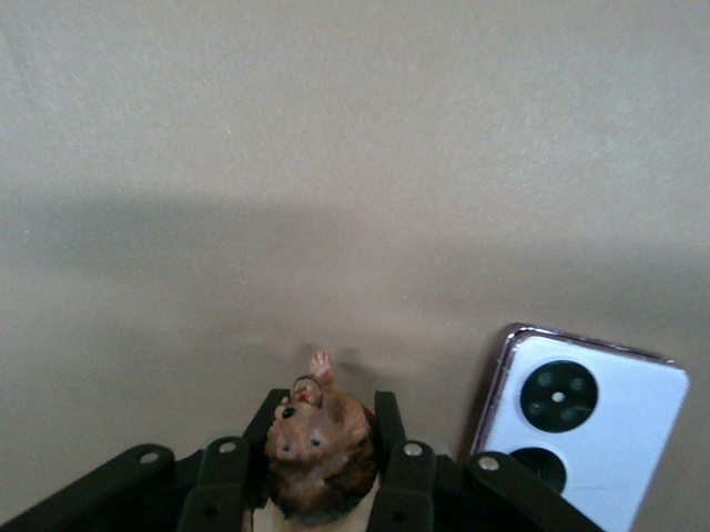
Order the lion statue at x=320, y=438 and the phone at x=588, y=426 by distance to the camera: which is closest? the lion statue
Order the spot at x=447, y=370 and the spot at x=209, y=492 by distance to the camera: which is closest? the spot at x=209, y=492
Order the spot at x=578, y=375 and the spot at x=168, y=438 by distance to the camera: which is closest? the spot at x=578, y=375
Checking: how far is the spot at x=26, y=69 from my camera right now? 6.6 in
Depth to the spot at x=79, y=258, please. 7.1 in
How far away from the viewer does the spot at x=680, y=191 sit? 6.6 in
